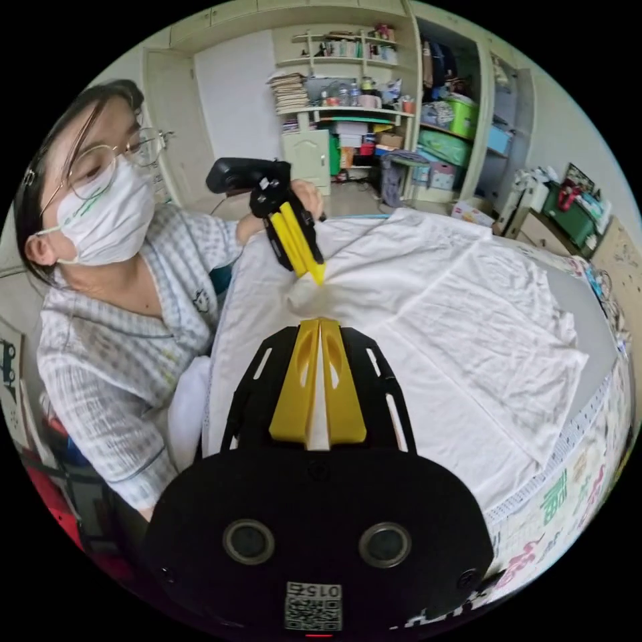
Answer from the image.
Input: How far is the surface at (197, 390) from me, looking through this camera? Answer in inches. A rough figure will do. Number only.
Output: 12
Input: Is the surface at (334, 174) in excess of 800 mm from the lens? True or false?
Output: true
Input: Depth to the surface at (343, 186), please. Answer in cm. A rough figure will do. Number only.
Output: 205
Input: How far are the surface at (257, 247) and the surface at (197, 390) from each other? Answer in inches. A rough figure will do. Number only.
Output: 13
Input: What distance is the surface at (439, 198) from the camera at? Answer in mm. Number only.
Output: 1752
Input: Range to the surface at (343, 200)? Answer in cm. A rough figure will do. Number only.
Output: 177
